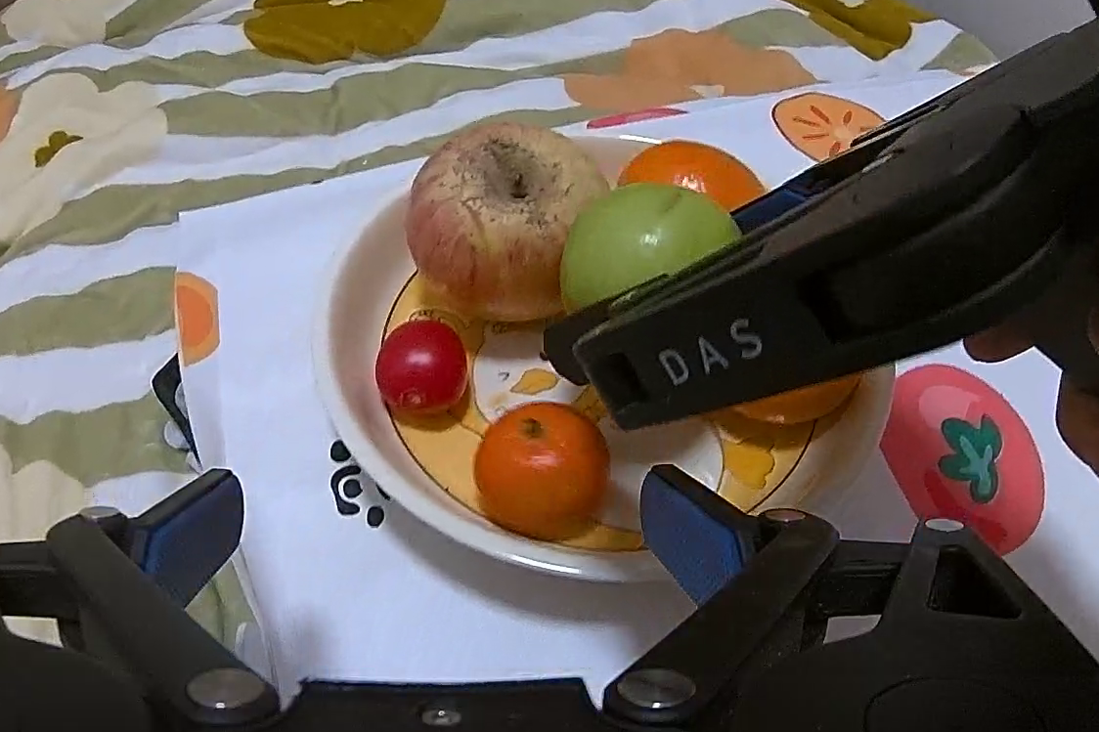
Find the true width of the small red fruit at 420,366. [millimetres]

I'd say 30 mm.

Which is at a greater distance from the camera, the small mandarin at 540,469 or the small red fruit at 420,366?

The farther one is the small red fruit.

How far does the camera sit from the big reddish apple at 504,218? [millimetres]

About 228 mm.

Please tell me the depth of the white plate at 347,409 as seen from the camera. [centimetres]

About 21.6 cm from the camera.

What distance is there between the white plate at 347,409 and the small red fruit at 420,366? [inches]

~1.2 in

